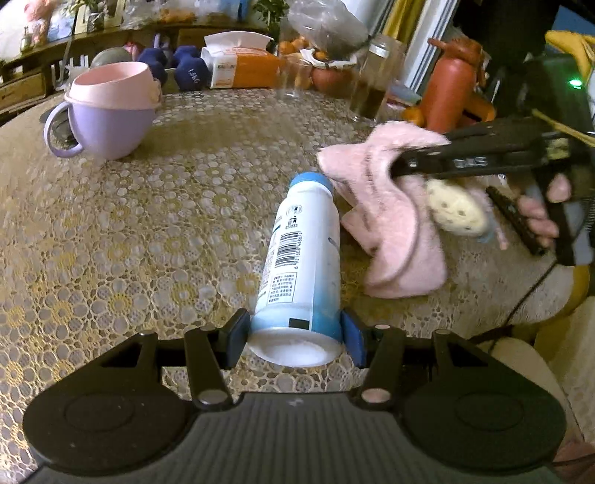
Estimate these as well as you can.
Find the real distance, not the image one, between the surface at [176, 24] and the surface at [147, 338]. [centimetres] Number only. 171.1
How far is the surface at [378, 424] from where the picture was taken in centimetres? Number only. 4.7
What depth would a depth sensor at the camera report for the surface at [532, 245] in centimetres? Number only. 35.7
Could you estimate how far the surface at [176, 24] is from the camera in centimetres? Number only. 106.3
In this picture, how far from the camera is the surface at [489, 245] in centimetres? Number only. 32.4
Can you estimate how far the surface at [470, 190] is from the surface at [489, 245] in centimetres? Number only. 20.2
